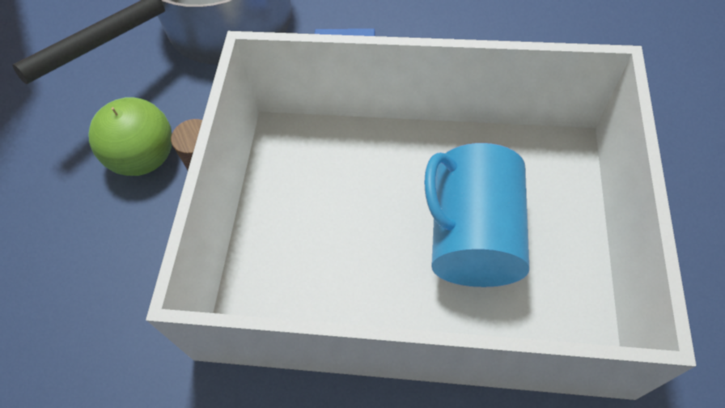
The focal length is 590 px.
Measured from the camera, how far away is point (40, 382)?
0.551 metres

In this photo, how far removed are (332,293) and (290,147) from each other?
181 millimetres

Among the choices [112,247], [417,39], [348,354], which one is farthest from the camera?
[112,247]

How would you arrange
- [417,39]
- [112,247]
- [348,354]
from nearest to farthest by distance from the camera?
[348,354] → [417,39] → [112,247]

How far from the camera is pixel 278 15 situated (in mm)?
721

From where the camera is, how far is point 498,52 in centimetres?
56.9

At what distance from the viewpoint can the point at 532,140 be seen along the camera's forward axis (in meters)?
0.651

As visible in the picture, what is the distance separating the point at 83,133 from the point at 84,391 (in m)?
0.303

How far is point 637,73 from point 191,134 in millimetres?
432

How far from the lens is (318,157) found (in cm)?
65.5

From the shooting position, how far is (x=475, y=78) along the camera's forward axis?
60.3 cm

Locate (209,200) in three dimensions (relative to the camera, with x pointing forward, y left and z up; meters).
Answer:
(0.545, 0.141, 0.003)

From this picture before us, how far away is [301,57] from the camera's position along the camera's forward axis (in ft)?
1.974

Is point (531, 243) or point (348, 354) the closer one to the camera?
point (348, 354)

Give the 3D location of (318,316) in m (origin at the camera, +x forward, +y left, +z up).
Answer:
(0.566, 0.042, -0.108)

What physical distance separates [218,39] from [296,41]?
15.5cm

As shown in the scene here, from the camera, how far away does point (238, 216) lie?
2.045 ft

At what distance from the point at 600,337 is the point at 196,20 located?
0.539 m

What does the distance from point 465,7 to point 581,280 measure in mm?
385

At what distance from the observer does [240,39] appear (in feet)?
1.929

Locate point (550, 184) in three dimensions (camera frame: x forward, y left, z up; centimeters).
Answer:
(62.3, -19.8, 2.1)
